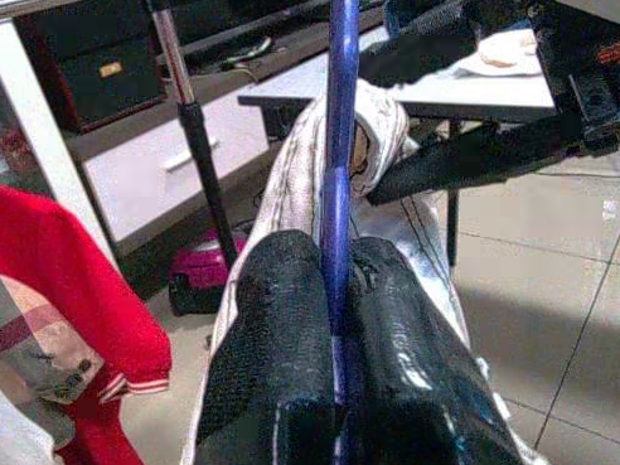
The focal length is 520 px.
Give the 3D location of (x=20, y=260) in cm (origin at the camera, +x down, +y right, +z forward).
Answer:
(2.2, -22.9, 39.0)

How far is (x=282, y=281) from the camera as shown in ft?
0.241

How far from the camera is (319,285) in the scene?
76mm

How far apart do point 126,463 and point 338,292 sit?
1.832 feet

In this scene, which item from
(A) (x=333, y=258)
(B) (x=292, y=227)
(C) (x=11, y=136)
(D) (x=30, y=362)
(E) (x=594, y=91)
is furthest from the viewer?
(C) (x=11, y=136)

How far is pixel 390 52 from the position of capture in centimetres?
21.1

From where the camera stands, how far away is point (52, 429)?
0.441 metres

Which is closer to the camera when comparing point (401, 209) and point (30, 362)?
point (401, 209)

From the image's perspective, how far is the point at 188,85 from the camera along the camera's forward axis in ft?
2.060

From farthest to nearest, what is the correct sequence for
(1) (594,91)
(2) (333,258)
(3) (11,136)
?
(3) (11,136) > (1) (594,91) > (2) (333,258)

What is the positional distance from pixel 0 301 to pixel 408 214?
318 millimetres

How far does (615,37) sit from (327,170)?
14.0 cm

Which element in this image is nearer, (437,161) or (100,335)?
(437,161)

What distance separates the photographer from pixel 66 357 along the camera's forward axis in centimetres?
40.3

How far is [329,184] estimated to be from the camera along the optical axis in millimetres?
90

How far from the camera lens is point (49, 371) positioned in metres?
0.397

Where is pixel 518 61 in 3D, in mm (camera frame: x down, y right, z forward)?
(-195, 237, 584)

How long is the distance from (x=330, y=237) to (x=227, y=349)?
2.8 cm

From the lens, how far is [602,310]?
46.18 inches

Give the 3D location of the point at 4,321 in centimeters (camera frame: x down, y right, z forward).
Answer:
(6.7, -22.9, 36.9)

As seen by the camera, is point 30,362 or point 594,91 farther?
point 30,362

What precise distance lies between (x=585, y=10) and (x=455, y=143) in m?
0.058

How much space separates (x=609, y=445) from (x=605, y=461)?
1.32 inches
